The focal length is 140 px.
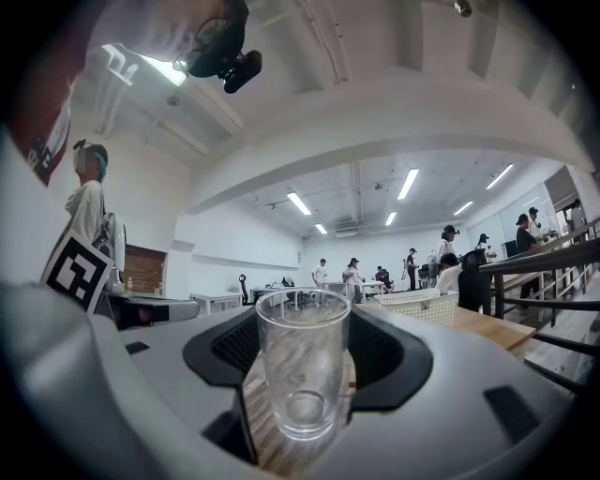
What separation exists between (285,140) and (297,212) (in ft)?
12.137

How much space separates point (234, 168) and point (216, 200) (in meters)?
0.532

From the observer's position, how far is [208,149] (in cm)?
207.1

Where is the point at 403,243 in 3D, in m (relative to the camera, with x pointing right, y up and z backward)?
(4.403, -0.252, -5.510)

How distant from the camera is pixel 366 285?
3610 mm

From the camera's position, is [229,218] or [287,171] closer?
[287,171]

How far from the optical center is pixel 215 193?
1.649 metres

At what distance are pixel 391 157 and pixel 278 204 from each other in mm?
3456

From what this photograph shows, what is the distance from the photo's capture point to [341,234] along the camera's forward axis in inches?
247.48

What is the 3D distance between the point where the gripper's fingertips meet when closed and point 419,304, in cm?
59.3

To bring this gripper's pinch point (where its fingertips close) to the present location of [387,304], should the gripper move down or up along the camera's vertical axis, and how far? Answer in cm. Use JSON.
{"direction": "down", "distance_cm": 20.7}

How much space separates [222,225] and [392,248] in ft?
21.005

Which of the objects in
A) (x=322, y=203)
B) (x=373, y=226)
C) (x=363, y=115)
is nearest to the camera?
(x=363, y=115)

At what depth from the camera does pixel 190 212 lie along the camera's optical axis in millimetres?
2011

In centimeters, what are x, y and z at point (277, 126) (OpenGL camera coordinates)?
(-33.6, 140.0, -149.4)

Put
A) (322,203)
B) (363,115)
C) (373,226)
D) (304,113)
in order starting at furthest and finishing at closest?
1. (373,226)
2. (322,203)
3. (304,113)
4. (363,115)

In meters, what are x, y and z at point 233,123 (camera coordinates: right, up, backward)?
(-1.021, 1.672, -1.614)

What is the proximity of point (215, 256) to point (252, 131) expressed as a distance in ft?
7.929

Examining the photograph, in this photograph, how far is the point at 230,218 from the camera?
3152 millimetres

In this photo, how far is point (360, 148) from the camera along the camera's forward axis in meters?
1.095

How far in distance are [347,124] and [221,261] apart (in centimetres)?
329.3

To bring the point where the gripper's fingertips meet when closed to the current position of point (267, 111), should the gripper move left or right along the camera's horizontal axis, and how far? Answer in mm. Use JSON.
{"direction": "left", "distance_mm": 528}

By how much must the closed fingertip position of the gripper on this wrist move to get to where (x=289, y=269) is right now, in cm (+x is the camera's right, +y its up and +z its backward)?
(-59.4, -126.6, -562.8)

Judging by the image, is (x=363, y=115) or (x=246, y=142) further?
(x=246, y=142)

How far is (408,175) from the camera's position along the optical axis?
2285 mm

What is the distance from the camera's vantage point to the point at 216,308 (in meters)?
2.520

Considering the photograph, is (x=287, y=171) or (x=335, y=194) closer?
(x=287, y=171)
